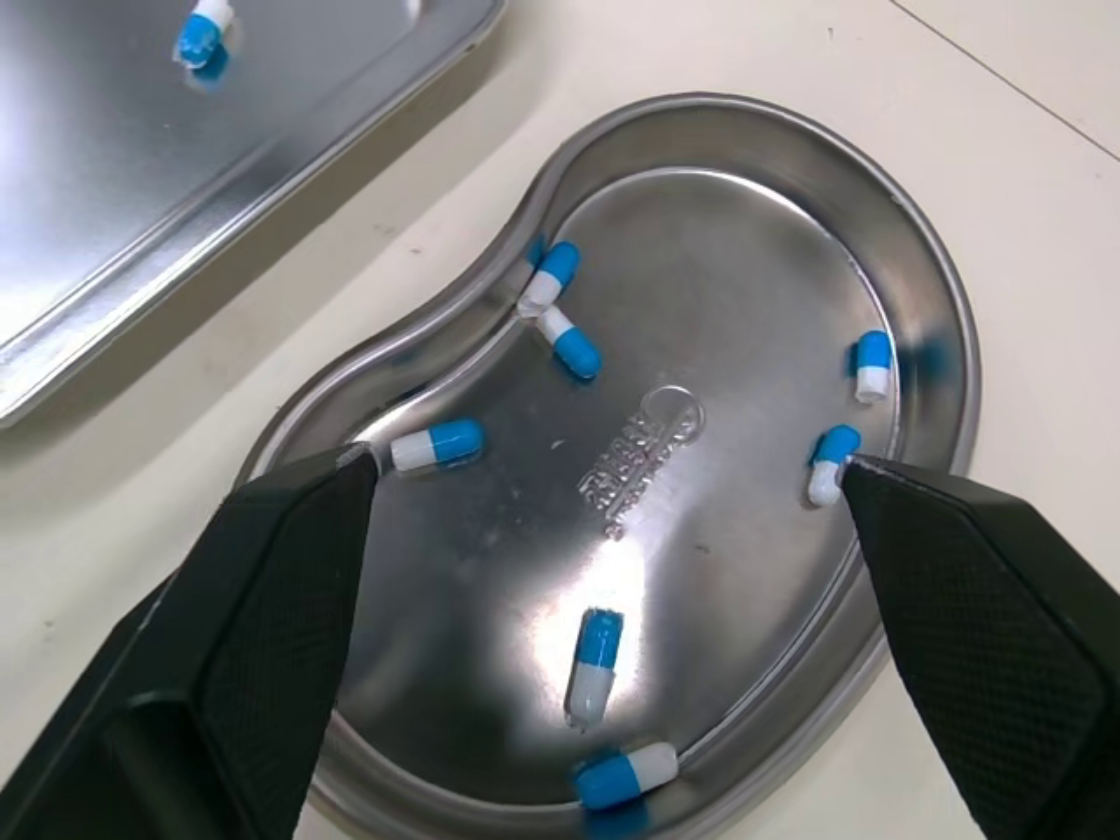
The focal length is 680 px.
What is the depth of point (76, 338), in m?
0.129
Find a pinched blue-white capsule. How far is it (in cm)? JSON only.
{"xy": [553, 275], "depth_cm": 16.2}
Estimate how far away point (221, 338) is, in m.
0.158
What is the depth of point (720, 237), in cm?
18.4
